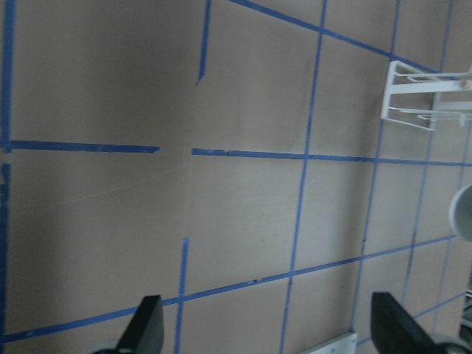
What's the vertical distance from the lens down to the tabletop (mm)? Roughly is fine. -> 471 millimeters
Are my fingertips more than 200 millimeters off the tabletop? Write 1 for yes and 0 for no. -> 1
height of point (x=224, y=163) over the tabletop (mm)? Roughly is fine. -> 0 millimeters
